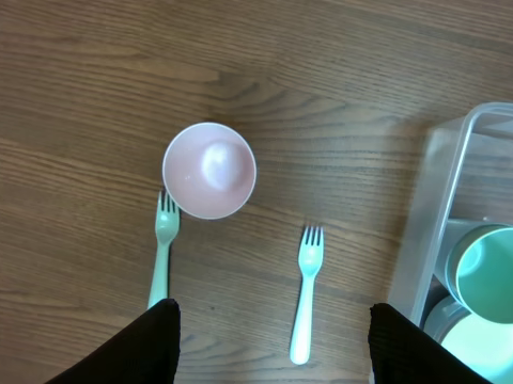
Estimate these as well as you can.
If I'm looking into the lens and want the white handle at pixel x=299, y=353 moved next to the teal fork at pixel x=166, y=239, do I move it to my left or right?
right
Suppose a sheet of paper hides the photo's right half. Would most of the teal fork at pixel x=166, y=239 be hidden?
no
